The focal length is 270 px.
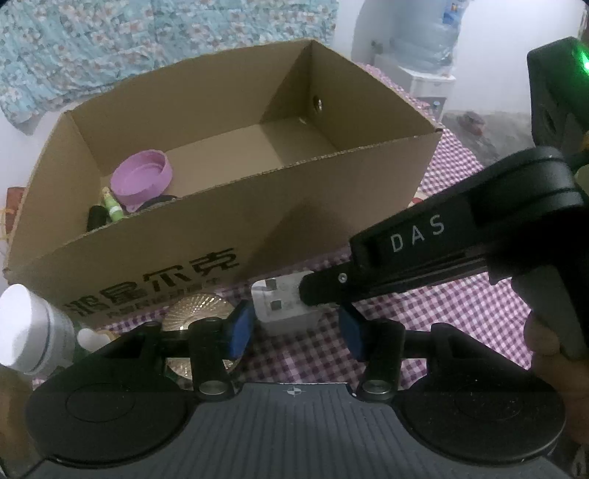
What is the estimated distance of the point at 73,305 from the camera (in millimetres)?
141

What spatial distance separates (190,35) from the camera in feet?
2.06

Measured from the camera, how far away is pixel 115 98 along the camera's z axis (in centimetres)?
21.7

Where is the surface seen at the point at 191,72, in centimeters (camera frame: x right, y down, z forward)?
(-11.1, -18.0, 23.7)

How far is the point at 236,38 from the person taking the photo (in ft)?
2.27

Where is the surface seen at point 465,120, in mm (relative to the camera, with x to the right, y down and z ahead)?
(942, -685, 1225)

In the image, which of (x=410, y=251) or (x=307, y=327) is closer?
(x=410, y=251)

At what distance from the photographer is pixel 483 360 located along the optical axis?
63 mm

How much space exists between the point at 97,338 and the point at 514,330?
12.03 inches

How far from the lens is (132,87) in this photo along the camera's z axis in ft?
0.72

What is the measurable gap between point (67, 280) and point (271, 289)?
127 millimetres

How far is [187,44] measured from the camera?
0.65 meters

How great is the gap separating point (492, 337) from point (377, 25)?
1080 mm

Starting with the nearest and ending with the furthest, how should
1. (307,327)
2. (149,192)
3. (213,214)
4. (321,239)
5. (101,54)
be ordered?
(213,214)
(307,327)
(321,239)
(149,192)
(101,54)

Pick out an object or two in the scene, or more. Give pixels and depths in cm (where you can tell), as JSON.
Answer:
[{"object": "white-capped bottle", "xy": [26, 328]}, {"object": "gold ribbed disc", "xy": [199, 310], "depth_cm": 15.5}, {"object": "purple lid", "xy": [142, 181], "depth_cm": 25.4}, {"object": "water dispenser", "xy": [423, 55]}, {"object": "white plug adapter", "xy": [284, 306], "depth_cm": 15.3}, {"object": "cardboard box", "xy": [221, 236], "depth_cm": 15.3}]

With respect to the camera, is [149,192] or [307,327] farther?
[149,192]

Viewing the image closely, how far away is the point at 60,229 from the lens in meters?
0.17

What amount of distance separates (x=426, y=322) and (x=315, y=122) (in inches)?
10.11
